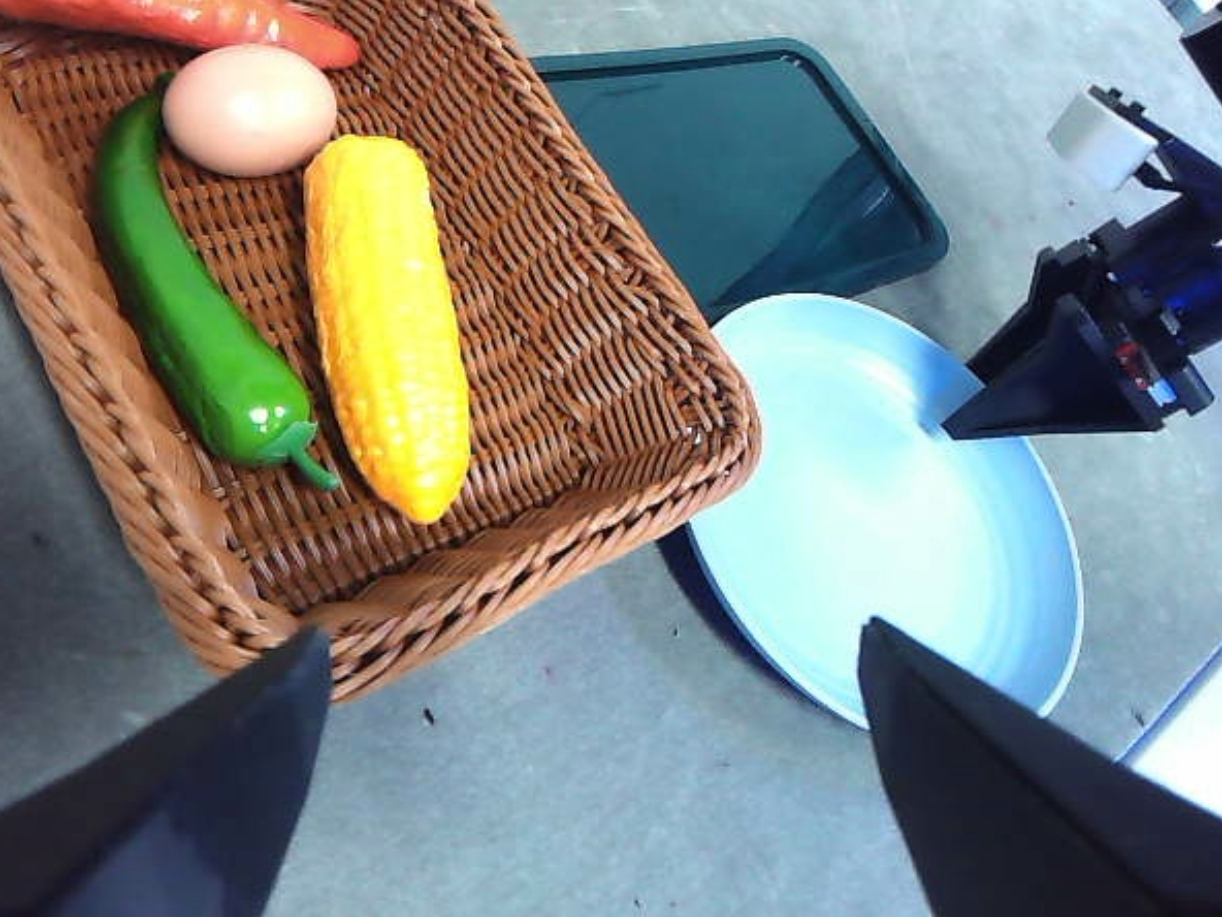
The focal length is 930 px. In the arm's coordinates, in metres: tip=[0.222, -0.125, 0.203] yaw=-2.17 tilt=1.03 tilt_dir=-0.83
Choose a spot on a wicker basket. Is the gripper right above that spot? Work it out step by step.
Wicker basket: at (601, 362)
Where the gripper would land: (368, 893)
Gap right in the image ≈ 0.054 m
Gap up in the image ≈ 0.174 m
Image right, in the arm's axes = (cos(yaw), sin(yaw)) = (cos(-2.17), sin(-2.17)) = (-0.564, -0.826)
Image up, in the arm's axes = (-sin(yaw), cos(yaw)) = (0.826, -0.564)
Move = gap right × image right + gap up × image up = 0.054 × (-0.564, -0.826) + 0.174 × (0.826, -0.564) = (0.113, -0.143) m
Goal = tip + move = (0.222, -0.125) + (0.113, -0.143) = (0.335, -0.268) m
Length of the move = √(0.113² + (-0.143)²) = 0.182 m
Lined up (within 0.02 m)? 0.182 ≥ 0.02, so no
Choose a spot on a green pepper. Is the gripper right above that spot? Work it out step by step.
Green pepper: at (190, 317)
Where the gripper would land: (368, 893)
Gap right in the image ≈ -0.081 m
Gap up in the image ≈ 0.142 m
Image right, in the arm's axes = (cos(yaw), sin(yaw)) = (cos(-2.17), sin(-2.17)) = (-0.564, -0.826)
Image up, in the arm's axes = (-sin(yaw), cos(yaw)) = (0.826, -0.564)
Move = gap right × image right + gap up × image up = -0.081 × (-0.564, -0.826) + 0.142 × (0.826, -0.564) = (0.163, -0.013) m
Goal = tip + move = (0.222, -0.125) + (0.163, -0.013) = (0.385, -0.138) m
Length of the move = √(0.163² + (-0.013)²) = 0.164 m
Lined up (within 0.02 m)? 0.164 ≥ 0.02, so no
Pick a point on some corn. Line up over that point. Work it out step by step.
Corn: at (389, 321)
Where the gripper would land: (368, 893)
Gap right in the image ≈ -0.025 m (measured parallel to the ground, though from here the point appears right of the landing spot)
Gap up in the image ≈ 0.150 m
Image right, in the arm's axes = (cos(yaw), sin(yaw)) = (cos(-2.17), sin(-2.17)) = (-0.564, -0.826)
Image up, in the arm's axes = (-sin(yaw), cos(yaw)) = (0.826, -0.564)
Move = gap right × image right + gap up × image up = -0.025 × (-0.564, -0.826) + 0.150 × (0.826, -0.564) = (0.138, -0.064) m
Goal = tip + move = (0.222, -0.125) + (0.138, -0.064) = (0.360, -0.189) m
Length of the move = √(0.138² + (-0.064)²) = 0.152 m
Lined up to begin with (within 0.02 m)? 0.152 ≥ 0.02, so no
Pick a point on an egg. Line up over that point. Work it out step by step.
Egg: at (248, 108)
Where the gripper would land: (368, 893)
Gap right in the image ≈ -0.083 m
Gap up in the image ≈ 0.226 m
Image right, in the arm's axes = (cos(yaw), sin(yaw)) = (cos(-2.17), sin(-2.17)) = (-0.564, -0.826)
Image up, in the arm's axes = (-sin(yaw), cos(yaw)) = (0.826, -0.564)
Move = gap right × image right + gap up × image up = -0.083 × (-0.564, -0.826) + 0.226 × (0.826, -0.564) = (0.233, -0.059) m
Goal = tip + move = (0.222, -0.125) + (0.233, -0.059) = (0.455, -0.184) m
Length of the move = √(0.233² + (-0.059)²) = 0.240 m
Lined up to begin with (within 0.02 m)? 0.240 ≥ 0.02, so no
